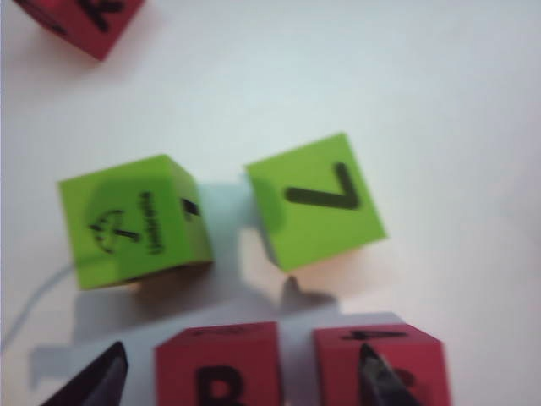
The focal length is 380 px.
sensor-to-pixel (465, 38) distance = 230 mm
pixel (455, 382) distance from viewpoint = 202 mm
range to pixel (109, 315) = 215 mm
